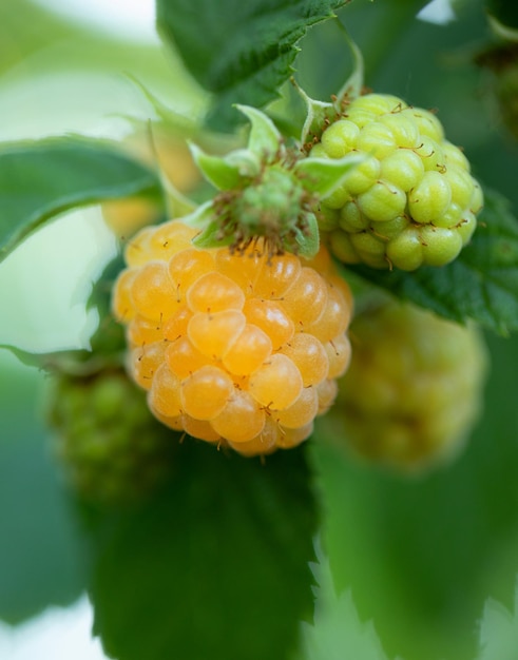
From the image, the width of the ripe yellow raspberry at pixel [232, 336] is estimated at 0.020 m.
The ripe yellow raspberry at pixel [232, 336] has a depth from the camera of 0.116 m.
